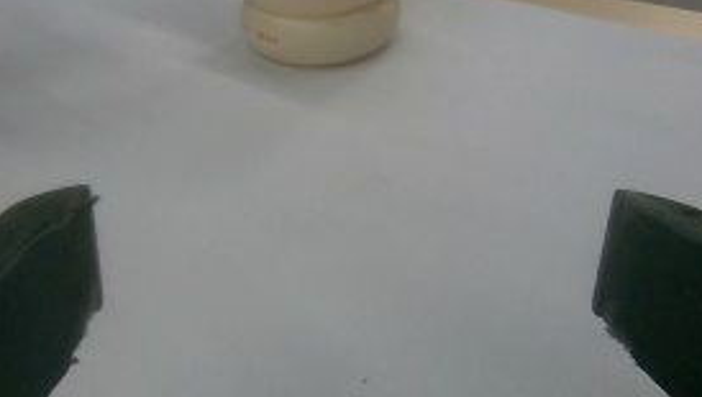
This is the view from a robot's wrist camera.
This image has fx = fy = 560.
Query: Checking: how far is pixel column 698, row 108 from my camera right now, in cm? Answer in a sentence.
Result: The distance between the lens and pixel column 698, row 108 is 29.7 centimeters.
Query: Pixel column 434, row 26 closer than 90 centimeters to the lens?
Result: Yes.
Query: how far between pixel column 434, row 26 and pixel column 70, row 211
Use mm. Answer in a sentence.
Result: Pixel column 434, row 26 and pixel column 70, row 211 sit about 333 millimeters from each other.
